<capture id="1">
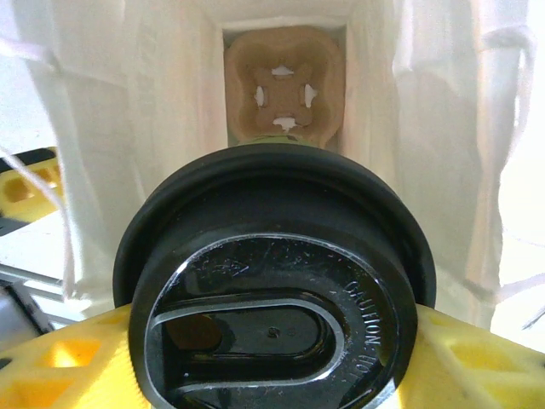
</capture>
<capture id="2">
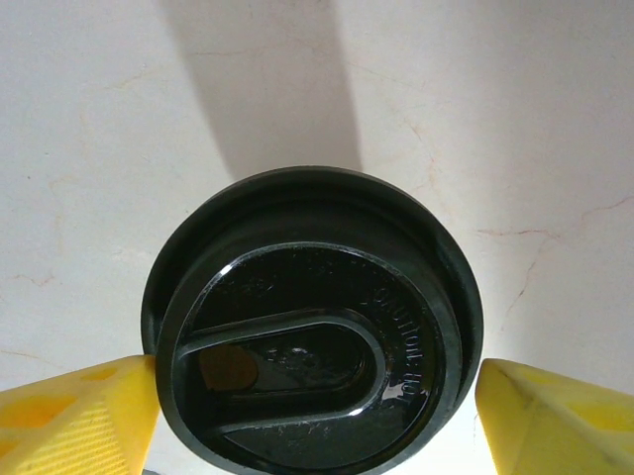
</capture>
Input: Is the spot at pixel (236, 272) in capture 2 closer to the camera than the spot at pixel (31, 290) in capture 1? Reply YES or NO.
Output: YES
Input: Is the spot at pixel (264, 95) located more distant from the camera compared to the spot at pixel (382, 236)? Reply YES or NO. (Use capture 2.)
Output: YES
